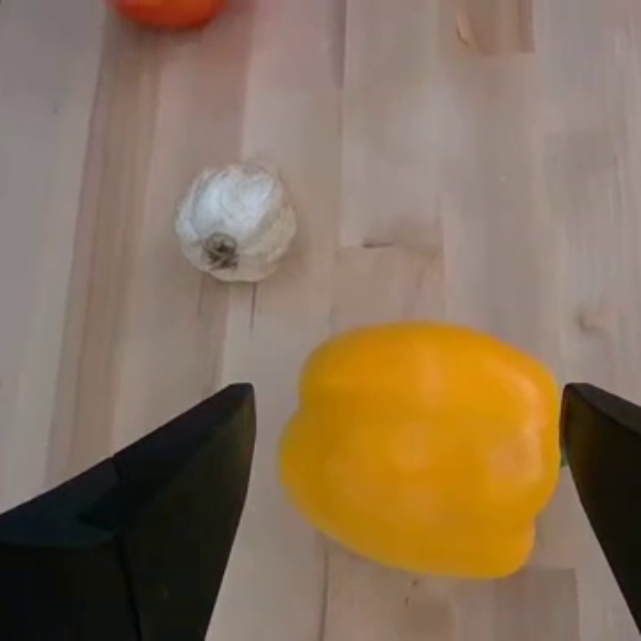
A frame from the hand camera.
Q: Ignore everything else; how wide is the garlic at (234, 212)?
A) 2.8 cm
B) 1.9 cm
C) 4.0 cm
D) 1.3 cm
A: C
Q: Ignore everything else; how wide is the yellow pepper at (419, 447)?
A) 7.3 cm
B) 13.9 cm
A: A
Q: Which is nearer to us in this shot, the yellow pepper at (419, 447) or the garlic at (234, 212)?
A) the yellow pepper
B) the garlic
A: A
